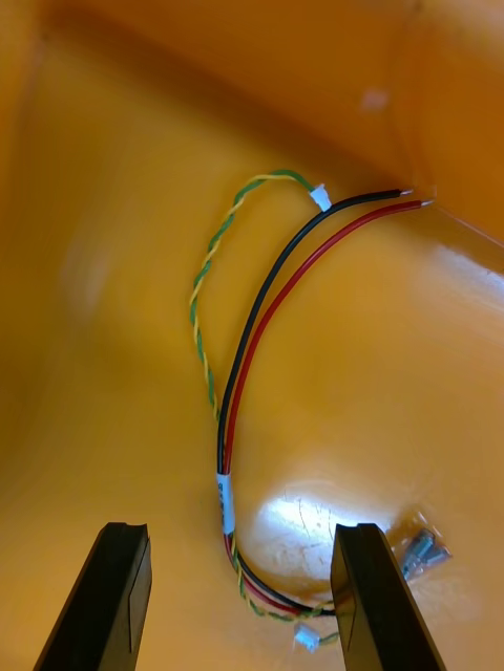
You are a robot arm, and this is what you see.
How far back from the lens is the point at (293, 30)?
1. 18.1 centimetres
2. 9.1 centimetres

2

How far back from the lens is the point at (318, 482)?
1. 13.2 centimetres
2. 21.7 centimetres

1

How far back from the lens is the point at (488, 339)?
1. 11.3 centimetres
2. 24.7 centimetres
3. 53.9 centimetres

1

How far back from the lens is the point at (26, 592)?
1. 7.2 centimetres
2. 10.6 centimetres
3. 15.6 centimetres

3

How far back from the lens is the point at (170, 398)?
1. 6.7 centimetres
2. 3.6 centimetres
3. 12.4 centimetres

3

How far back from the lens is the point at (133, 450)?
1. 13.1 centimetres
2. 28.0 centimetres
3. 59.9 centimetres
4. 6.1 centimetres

1

